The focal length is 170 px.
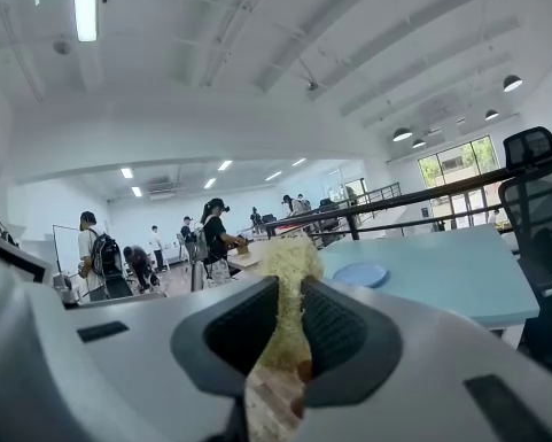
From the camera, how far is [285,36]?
1712 mm

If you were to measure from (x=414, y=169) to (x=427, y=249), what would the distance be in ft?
22.659

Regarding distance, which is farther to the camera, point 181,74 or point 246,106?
point 246,106

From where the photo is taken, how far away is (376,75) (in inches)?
109.04

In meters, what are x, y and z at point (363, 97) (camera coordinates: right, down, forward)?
(2.433, -3.401, 3.662)

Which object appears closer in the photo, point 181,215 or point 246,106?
point 246,106

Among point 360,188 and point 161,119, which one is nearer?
point 161,119

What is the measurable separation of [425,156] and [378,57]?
4.789 m

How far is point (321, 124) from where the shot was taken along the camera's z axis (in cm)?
395.9

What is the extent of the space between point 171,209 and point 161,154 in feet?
14.400

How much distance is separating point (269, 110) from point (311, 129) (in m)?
1.241

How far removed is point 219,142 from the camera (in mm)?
2394

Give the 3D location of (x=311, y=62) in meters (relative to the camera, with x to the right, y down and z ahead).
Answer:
(0.629, -2.939, 2.351)

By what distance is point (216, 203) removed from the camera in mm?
2057

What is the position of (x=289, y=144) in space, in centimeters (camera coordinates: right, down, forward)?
(27.0, -156.7, 327.6)

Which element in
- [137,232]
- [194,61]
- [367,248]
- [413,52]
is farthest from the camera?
[137,232]

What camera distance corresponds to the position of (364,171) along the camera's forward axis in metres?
5.246

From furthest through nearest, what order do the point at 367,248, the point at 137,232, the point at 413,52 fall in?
the point at 137,232
the point at 413,52
the point at 367,248

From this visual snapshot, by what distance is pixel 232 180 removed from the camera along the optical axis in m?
5.825

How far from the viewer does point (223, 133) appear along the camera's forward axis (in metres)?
2.426

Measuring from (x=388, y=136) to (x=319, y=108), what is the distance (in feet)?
11.882

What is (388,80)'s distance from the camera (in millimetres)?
2985

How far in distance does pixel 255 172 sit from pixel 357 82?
14.154ft
